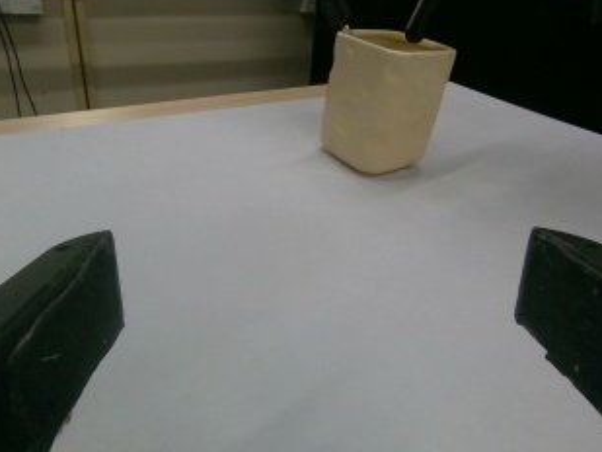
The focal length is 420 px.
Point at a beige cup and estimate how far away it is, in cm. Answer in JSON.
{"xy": [390, 73], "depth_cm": 32.6}
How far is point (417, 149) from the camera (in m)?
0.386
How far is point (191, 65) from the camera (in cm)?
159.4
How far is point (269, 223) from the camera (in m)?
0.305
